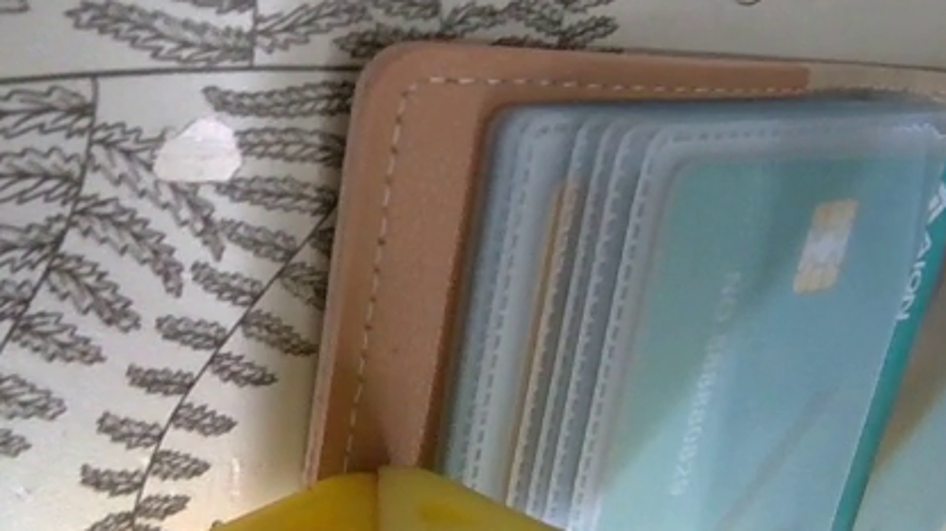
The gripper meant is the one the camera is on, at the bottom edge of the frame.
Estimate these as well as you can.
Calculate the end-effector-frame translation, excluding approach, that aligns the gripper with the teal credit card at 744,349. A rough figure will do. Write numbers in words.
right four centimetres, up one centimetre
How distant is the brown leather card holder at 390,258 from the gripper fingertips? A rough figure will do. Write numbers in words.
three centimetres
